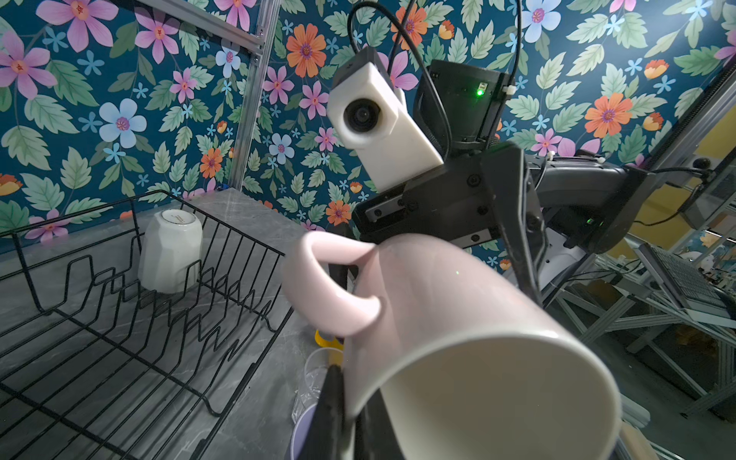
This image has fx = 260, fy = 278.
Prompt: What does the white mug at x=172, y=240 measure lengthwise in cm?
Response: About 12.8 centimeters

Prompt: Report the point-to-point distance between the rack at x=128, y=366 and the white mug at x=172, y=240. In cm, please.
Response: About 16.4 centimeters

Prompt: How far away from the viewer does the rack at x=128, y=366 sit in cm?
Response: About 34.0 centimeters

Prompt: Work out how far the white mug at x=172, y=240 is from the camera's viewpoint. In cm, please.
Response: About 38.3 centimeters

